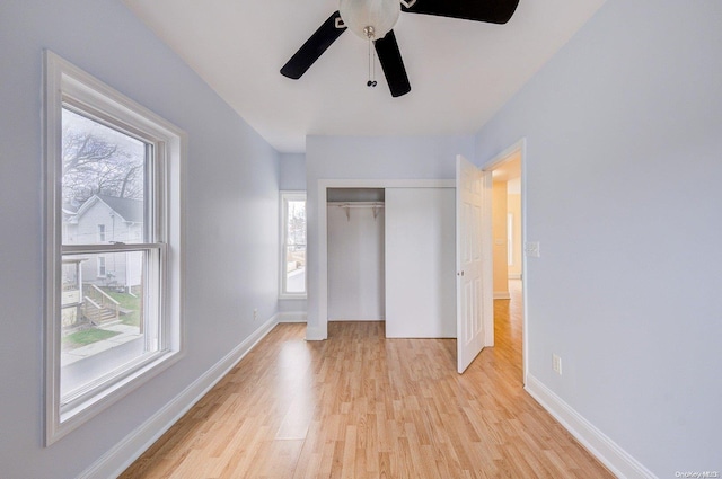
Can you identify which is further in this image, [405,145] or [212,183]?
[405,145]

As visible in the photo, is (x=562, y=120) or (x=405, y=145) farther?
(x=405, y=145)

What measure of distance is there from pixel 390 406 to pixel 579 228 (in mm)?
1804

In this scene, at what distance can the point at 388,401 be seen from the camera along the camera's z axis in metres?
2.27

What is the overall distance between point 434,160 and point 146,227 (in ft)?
10.1

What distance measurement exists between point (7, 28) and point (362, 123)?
263 centimetres

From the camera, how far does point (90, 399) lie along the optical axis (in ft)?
4.75

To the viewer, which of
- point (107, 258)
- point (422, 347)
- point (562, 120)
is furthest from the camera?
point (422, 347)

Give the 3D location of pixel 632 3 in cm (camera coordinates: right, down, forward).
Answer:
(137, -119, 148)

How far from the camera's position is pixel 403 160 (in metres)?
3.69

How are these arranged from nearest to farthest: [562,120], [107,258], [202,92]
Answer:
[107,258] < [562,120] < [202,92]

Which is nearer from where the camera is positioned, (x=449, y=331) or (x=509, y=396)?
(x=509, y=396)

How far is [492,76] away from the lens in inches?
92.3

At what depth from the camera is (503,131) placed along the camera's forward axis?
288 centimetres

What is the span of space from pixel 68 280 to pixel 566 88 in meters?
3.10

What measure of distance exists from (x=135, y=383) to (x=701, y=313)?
2.77m

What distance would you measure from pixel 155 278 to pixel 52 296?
788mm

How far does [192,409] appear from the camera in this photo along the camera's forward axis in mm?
2174

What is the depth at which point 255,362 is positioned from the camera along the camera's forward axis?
3.02 metres

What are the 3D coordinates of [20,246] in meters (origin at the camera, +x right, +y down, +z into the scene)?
(-1.33, 0.03, 1.15)

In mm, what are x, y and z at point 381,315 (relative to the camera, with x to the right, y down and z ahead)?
(317, 1150, 4461)

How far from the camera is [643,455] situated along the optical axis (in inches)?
56.3

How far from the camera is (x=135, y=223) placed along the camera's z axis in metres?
1.89
